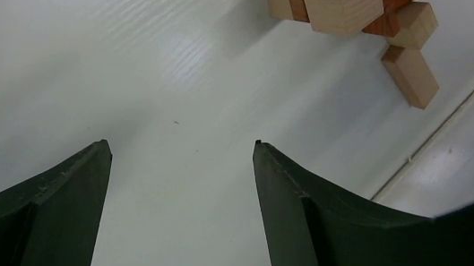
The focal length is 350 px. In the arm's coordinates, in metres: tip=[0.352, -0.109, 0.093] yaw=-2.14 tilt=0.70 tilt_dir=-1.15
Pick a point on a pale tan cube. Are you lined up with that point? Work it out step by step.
Pale tan cube: at (342, 0)
Going straight down, the gripper lands at: (126, 97)
Offset right in the picture: about 0.102 m
Offset up in the picture: about 0.059 m
Picture right, in the arm's axes = (cos(yaw), sin(yaw)) = (cos(-2.14), sin(-2.14)) = (-0.539, -0.842)
Picture up, in the arm's axes = (-sin(yaw), cos(yaw)) = (0.842, -0.539)
Move = offset right * picture right + offset up * picture up = 0.102 * (-0.539, -0.842) + 0.059 * (0.842, -0.539) = (-0.005, -0.118) m
New position = tip + move = (0.352, -0.109) + (-0.005, -0.118) = (0.347, -0.227) m
Length of the move = sqrt((-0.005)^2 + (-0.118)^2) = 0.118 m
Lined up (within 0.02 m)? 0.118 >= 0.02, so no
